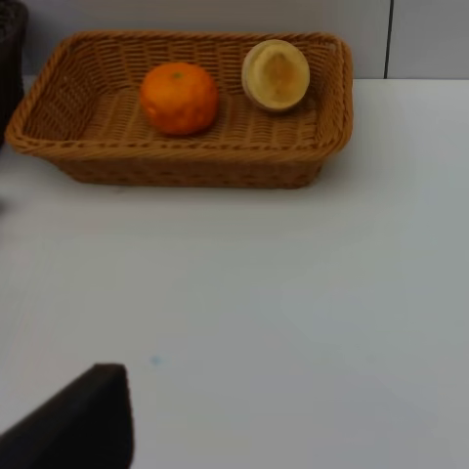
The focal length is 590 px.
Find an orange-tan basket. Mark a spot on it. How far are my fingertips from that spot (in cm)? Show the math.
Where the fingertips would meet: at (327, 384), depth ~ 12.0 cm
Orange-tan basket: at (195, 166), depth ~ 56.2 cm
Ahead = object depth - fingertip depth = 56.2 - 12.0 = 44.2 cm
Right of the fingertips ~ -11.5 cm
Down from the fingertips ~ -9.6 cm
Total distance = sqrt(ahead**2 + right**2 + down**2) = sqrt(44.2**2 + (-11.5)**2 + (-9.6)**2) = 46.7 cm
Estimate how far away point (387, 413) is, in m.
0.424
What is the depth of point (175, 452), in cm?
40.1
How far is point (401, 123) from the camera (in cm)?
67.4
